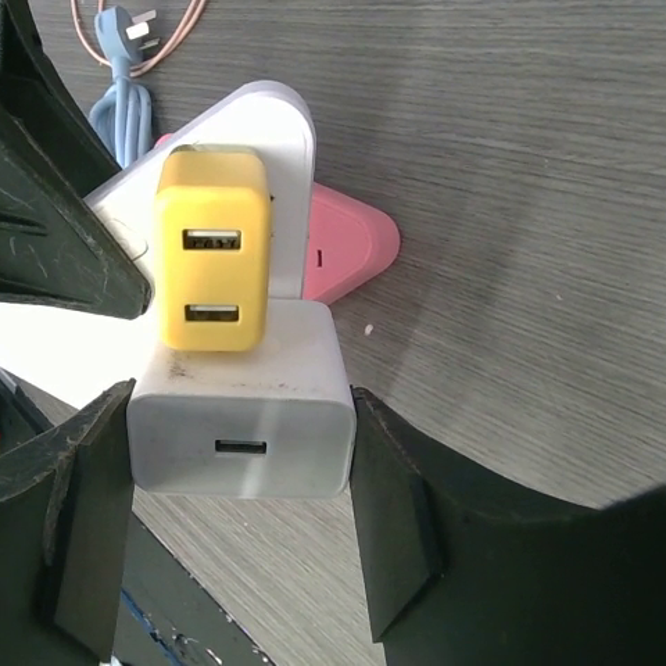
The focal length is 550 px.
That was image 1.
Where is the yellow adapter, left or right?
Left.

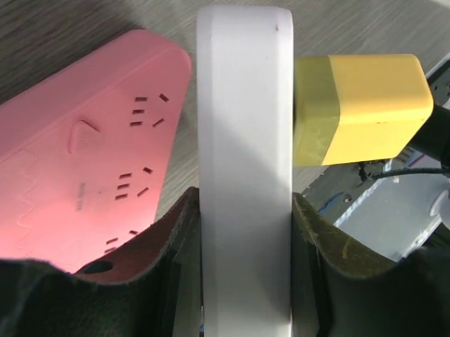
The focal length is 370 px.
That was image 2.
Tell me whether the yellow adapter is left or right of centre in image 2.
Right.

